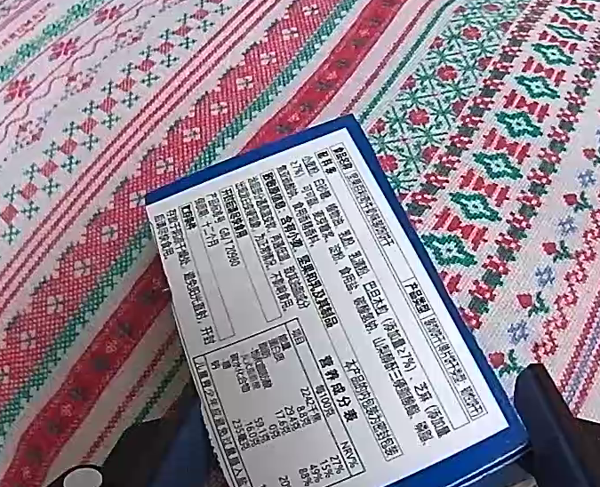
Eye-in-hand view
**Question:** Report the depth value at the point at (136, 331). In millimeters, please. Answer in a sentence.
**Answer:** The camera is separated from the point at (136, 331) by 153 mm.

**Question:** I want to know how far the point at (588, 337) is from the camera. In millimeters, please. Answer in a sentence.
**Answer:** The range from the camera to the point at (588, 337) is 130 mm.

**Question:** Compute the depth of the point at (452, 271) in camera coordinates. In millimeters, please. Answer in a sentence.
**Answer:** In this image, the depth of the point at (452, 271) is roughly 146 mm.

